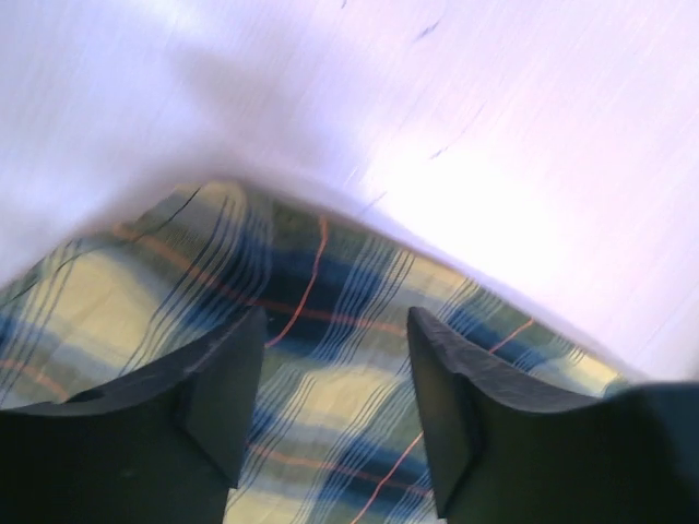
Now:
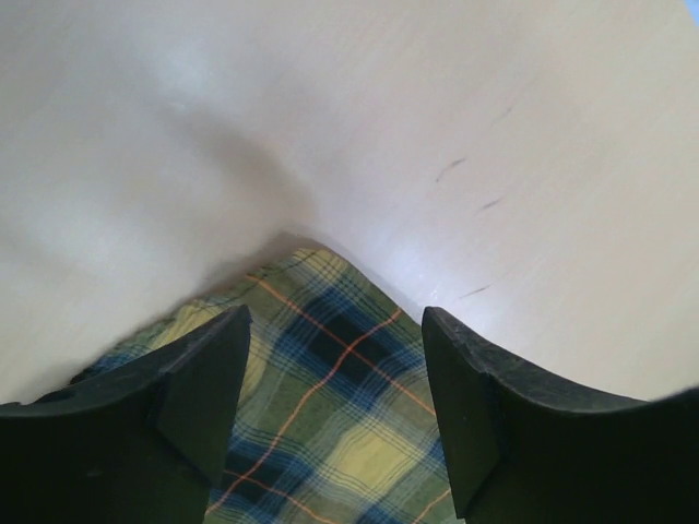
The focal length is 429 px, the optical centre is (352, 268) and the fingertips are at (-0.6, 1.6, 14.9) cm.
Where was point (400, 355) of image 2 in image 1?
[351, 282]
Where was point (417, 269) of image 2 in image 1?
[344, 141]
